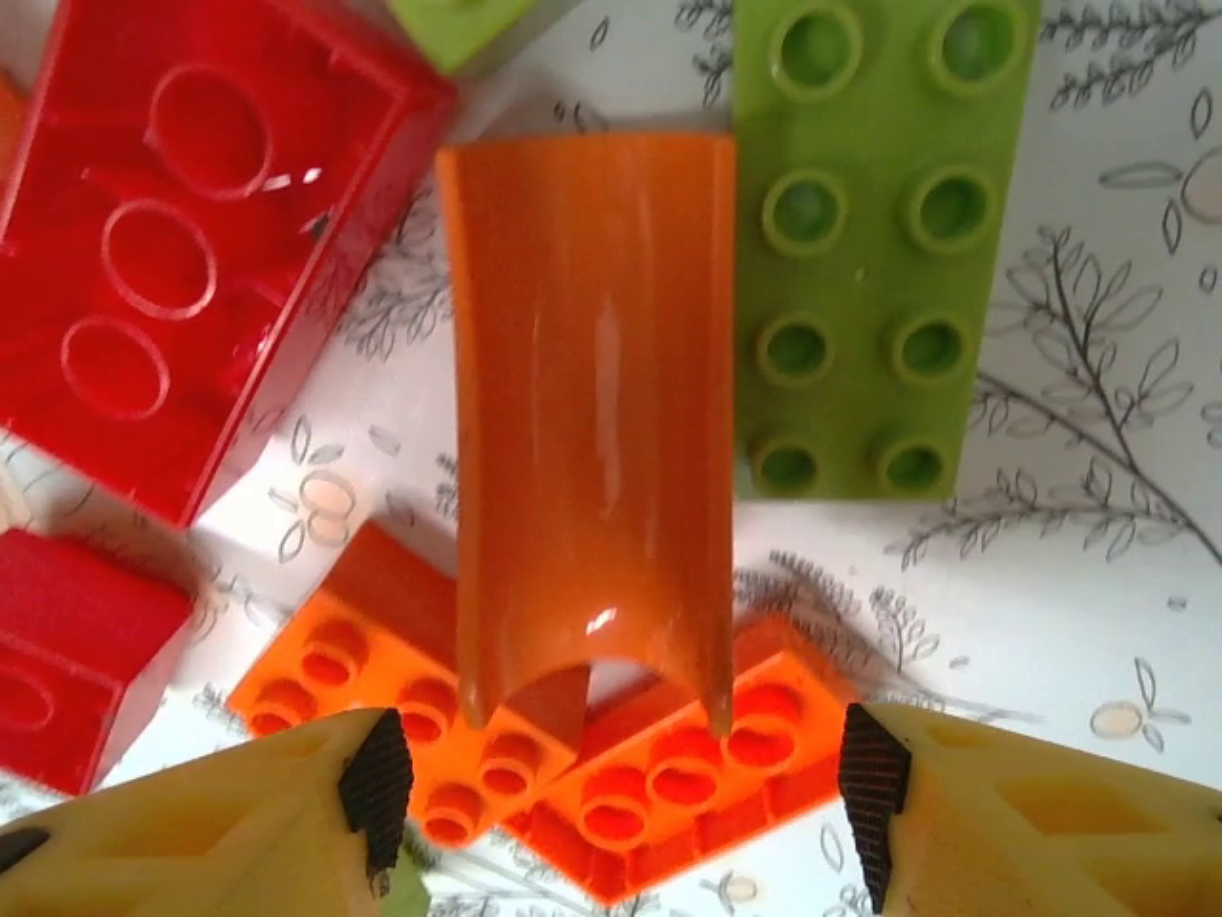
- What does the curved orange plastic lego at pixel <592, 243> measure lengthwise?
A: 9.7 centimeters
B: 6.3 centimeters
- B
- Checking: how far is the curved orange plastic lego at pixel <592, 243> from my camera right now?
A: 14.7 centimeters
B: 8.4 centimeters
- B
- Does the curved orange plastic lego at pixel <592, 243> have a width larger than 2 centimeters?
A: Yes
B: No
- A
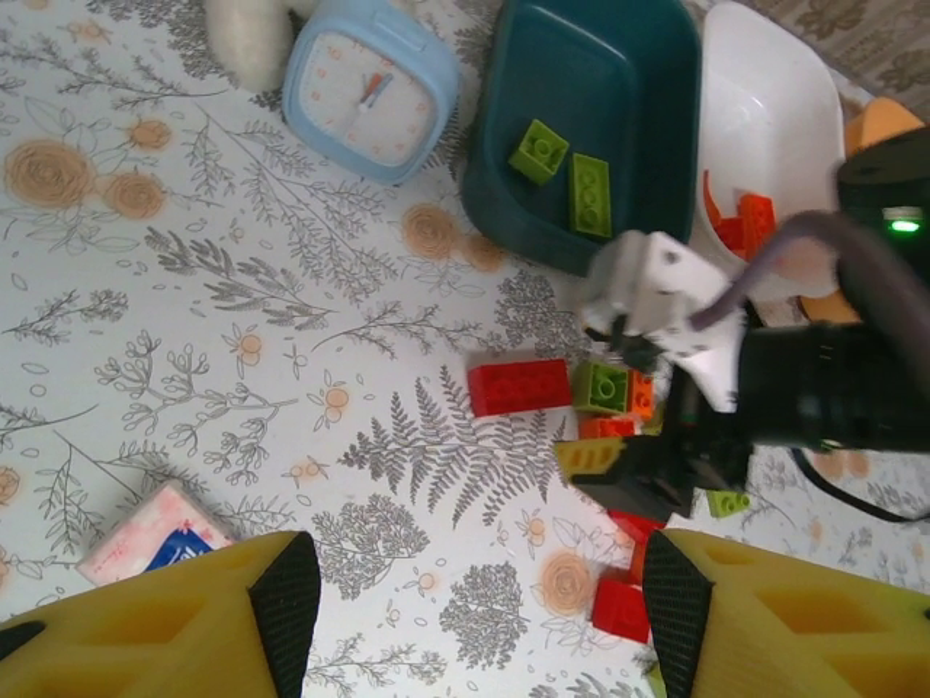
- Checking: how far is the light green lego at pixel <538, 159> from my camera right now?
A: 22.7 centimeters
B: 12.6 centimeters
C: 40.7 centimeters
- C
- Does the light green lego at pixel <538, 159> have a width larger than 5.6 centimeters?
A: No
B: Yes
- A
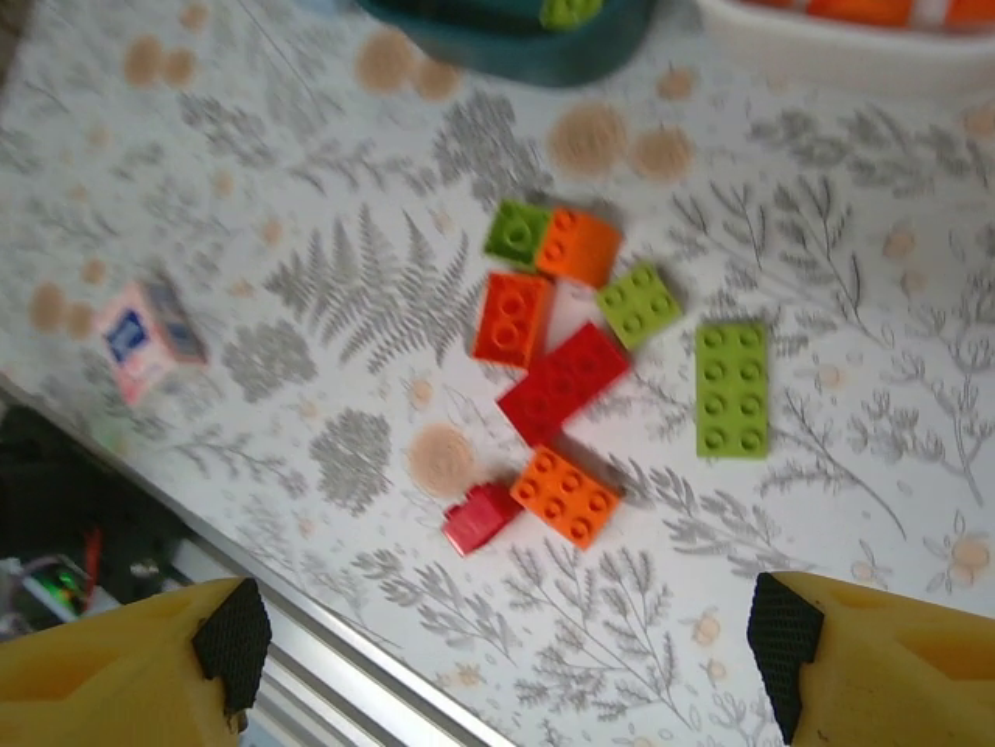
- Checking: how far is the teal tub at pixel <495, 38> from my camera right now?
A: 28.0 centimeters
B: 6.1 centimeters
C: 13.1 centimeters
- A
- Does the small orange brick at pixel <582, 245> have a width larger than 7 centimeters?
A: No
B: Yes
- A
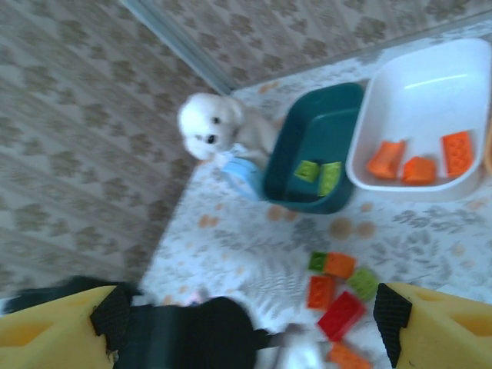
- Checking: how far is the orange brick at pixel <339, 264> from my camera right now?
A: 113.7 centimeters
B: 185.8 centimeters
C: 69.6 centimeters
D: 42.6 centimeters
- D
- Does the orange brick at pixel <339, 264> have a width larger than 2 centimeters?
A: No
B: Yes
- B
